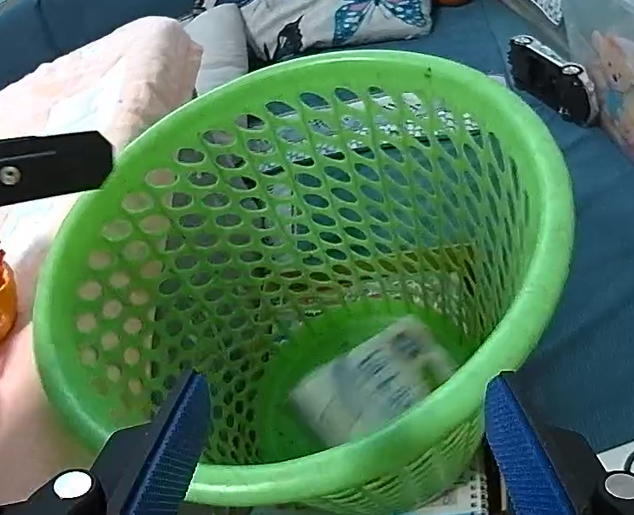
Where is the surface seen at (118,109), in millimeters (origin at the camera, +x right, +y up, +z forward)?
(-170, 124, 414)

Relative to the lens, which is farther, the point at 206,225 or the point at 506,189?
the point at 206,225

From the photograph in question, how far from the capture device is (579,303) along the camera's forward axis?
0.488 metres

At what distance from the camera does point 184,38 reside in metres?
0.564

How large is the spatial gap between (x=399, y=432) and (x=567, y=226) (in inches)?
3.97

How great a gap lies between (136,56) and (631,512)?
0.546 metres

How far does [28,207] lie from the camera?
0.354m

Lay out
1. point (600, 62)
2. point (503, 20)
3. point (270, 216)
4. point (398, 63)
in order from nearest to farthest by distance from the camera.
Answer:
1. point (398, 63)
2. point (270, 216)
3. point (600, 62)
4. point (503, 20)

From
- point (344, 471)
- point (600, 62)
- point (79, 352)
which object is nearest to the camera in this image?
point (344, 471)

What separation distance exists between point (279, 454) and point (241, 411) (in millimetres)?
48

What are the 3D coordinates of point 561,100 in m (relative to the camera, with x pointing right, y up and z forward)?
(0.346, 0.223, 0.666)

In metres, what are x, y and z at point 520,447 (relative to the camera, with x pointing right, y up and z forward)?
(0.039, -0.037, 0.093)

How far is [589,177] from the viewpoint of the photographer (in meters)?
0.589

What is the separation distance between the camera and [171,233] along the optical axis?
0.348m

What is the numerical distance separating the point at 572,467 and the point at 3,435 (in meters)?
0.247

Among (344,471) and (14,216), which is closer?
(344,471)

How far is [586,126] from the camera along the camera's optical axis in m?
0.643

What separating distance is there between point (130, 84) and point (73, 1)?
1.024 meters

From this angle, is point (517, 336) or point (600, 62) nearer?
point (517, 336)

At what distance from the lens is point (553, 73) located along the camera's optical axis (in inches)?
25.82

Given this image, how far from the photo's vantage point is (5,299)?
0.822ft

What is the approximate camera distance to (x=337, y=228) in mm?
411

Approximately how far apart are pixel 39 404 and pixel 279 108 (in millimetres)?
237
